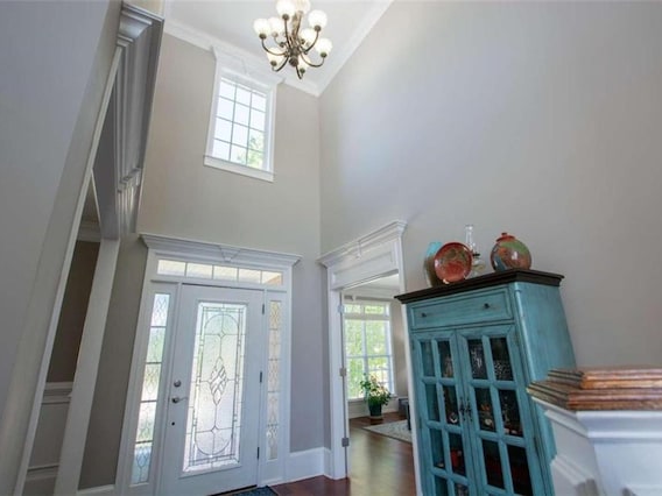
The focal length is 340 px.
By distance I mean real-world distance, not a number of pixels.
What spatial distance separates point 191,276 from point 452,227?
2909 millimetres

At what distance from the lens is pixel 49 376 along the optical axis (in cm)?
344

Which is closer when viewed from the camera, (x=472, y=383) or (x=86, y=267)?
(x=472, y=383)

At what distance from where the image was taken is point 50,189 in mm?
747

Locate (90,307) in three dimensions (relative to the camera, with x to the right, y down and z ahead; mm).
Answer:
(-2359, 589, 3338)

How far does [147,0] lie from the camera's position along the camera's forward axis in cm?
164

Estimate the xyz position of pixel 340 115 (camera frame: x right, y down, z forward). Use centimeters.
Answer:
(15, -198, 505)

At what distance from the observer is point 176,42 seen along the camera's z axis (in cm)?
473

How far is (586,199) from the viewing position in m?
2.05

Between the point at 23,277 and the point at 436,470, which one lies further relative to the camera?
the point at 436,470

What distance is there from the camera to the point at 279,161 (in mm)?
5092

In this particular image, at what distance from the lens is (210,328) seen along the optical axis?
3.91 metres

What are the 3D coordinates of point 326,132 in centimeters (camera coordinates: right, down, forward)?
(-6, -184, 536)

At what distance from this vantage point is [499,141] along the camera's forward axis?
266cm

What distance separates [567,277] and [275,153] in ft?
13.5

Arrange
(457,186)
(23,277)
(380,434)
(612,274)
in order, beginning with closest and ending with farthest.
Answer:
(23,277) → (612,274) → (457,186) → (380,434)

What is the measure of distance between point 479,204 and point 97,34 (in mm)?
2586

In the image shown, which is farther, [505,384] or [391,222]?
[391,222]

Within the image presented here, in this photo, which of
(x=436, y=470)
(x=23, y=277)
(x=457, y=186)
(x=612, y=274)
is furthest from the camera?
(x=457, y=186)

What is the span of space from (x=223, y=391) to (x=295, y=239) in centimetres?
212

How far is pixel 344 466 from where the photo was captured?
3.96 m

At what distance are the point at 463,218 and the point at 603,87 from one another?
121 centimetres

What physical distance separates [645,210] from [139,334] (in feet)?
13.8
